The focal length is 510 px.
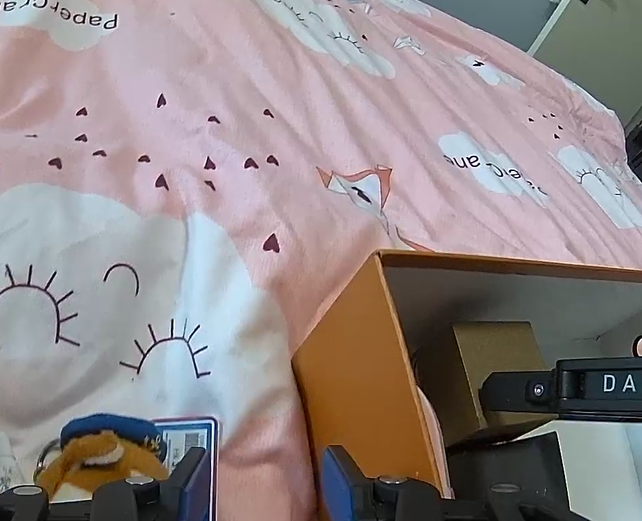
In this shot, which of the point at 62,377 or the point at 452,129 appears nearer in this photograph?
the point at 62,377

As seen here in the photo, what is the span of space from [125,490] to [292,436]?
173 mm

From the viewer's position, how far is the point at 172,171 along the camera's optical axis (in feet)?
1.08

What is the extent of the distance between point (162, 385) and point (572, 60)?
2240 millimetres

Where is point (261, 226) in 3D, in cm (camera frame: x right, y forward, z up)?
(-3.5, 30.7, 2.0)

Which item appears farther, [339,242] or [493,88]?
[493,88]

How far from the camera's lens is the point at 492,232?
1.532 ft

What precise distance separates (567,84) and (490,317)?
1.10 meters

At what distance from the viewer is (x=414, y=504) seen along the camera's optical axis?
0.292 feet

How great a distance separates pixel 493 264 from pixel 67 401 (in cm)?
21.9

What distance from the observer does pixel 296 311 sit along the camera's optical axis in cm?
28.9

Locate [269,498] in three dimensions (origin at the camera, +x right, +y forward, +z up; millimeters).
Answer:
(-24, 233, -117)

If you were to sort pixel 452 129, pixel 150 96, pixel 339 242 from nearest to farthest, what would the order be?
pixel 339 242
pixel 150 96
pixel 452 129

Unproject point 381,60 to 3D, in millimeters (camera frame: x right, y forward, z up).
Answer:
(89, 690, 287)

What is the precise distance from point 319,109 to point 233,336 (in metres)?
0.30

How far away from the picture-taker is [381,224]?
37.9 centimetres

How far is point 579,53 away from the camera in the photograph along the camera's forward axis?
6.197 ft

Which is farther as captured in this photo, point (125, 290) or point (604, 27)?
point (604, 27)

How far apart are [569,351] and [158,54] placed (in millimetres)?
454

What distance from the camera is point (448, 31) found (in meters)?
1.05

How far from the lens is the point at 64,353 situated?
0.23 metres

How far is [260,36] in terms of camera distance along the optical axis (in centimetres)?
51.9

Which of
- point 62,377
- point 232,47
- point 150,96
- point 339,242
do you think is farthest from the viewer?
point 232,47
